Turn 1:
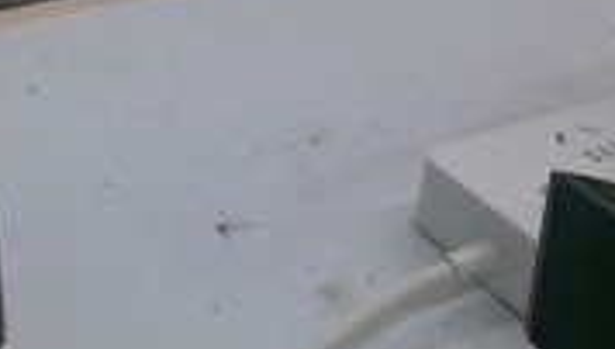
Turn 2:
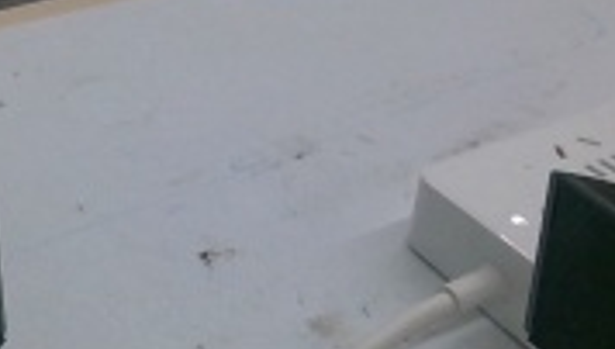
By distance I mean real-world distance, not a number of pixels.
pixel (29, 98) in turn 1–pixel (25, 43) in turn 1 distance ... 7.1 centimeters
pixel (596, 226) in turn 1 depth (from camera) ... 10.0 centimeters
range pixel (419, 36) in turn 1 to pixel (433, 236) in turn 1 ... 19.3 centimeters
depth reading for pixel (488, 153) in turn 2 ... 27.2 centimeters
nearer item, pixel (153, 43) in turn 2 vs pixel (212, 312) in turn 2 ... pixel (212, 312) in turn 2
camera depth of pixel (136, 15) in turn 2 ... 44.6 centimeters
